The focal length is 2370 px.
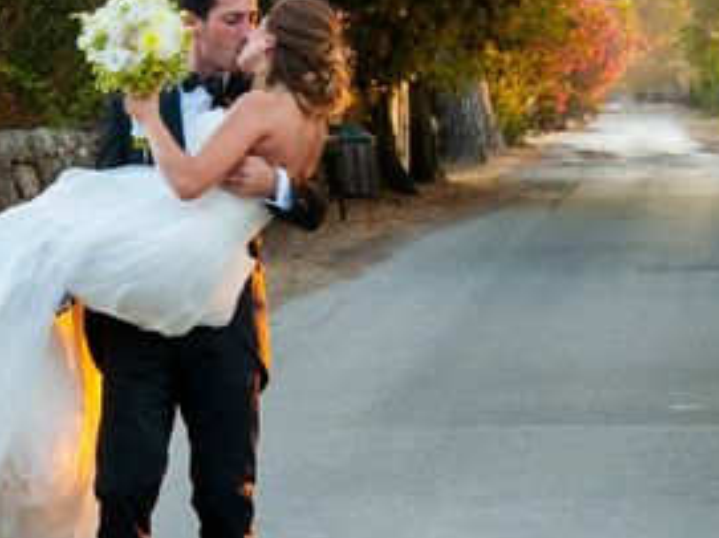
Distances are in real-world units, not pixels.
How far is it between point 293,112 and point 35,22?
17.5 metres

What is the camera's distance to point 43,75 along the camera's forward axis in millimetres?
23778

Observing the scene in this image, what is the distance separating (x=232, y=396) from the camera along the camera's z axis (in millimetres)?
6407

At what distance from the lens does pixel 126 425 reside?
6.35 metres

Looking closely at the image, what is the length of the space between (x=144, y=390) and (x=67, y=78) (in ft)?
57.9

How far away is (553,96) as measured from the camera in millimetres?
72113

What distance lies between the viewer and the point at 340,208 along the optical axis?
105 ft

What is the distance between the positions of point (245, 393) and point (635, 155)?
50.9 meters

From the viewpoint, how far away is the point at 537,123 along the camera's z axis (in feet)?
251

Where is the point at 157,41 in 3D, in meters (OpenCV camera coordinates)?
(-0.54, -0.61, 6.31)

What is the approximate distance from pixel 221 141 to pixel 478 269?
1798 centimetres

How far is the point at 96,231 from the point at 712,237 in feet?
73.4

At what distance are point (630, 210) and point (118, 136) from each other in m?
27.7

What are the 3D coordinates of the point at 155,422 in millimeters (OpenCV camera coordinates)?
(-549, 414, 6368)

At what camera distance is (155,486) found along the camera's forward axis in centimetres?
639

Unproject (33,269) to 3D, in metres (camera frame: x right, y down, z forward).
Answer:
(-0.88, 0.00, 6.33)

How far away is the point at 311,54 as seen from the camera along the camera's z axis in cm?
645

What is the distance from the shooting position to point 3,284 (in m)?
6.34
